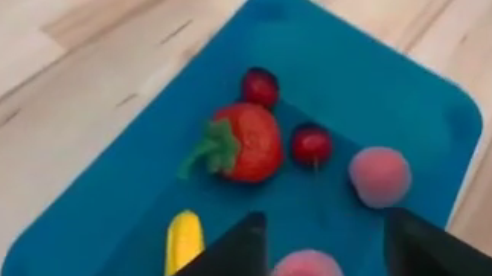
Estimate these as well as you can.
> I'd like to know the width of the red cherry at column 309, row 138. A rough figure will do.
21 millimetres
